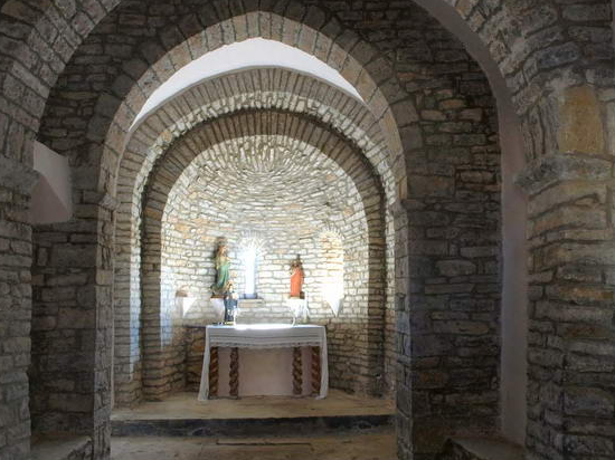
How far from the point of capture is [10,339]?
3489mm

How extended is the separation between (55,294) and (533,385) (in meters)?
3.88

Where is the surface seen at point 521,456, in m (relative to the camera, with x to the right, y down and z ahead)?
(1.66, 1.75, 4.40)

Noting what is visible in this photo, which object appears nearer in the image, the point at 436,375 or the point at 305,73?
the point at 436,375

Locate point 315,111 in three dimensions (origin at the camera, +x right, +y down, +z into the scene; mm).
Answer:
(124, -1811, 8698)

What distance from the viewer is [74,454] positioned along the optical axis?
14.5ft

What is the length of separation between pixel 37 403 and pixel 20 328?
5.06ft

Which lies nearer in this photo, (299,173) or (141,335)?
(141,335)

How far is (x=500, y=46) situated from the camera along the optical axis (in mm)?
3722

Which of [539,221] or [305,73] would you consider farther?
[305,73]

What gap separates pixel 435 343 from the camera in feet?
16.7

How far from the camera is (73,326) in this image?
16.0 feet

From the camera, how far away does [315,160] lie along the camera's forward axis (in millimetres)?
9516

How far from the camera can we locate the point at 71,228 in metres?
4.95

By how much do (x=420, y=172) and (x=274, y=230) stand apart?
5703mm

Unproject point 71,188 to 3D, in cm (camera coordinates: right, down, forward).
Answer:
(-211, -37, 501)

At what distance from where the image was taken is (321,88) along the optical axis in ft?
26.5

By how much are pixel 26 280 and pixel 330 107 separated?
5.31 metres

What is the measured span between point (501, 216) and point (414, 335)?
1.36 meters

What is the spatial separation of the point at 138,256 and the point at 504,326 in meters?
5.28

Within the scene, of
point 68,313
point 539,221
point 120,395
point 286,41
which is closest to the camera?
point 539,221

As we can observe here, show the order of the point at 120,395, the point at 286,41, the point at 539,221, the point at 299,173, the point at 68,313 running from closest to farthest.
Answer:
the point at 539,221 < the point at 68,313 < the point at 286,41 < the point at 120,395 < the point at 299,173

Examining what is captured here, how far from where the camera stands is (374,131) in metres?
7.81
